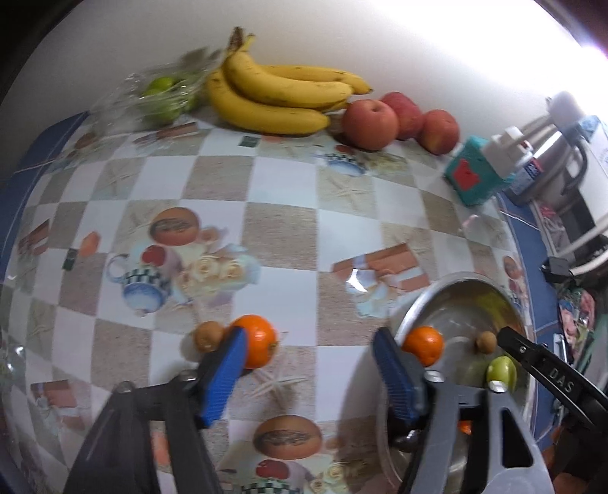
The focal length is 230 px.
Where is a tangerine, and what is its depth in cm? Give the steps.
Position in the image: (258, 346)
Edges: (247, 314), (265, 364)
Size in the image = sqrt((265 - 247)^2 + (364 - 314)^2) = 53 px
Physical size: about 3.4 cm
Depth = focal length * physical size / size in the image = 230 * 3.4 / 53 = 14.8 cm
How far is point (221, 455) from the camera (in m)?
0.126
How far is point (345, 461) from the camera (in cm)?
14.0
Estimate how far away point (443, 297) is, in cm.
18.9
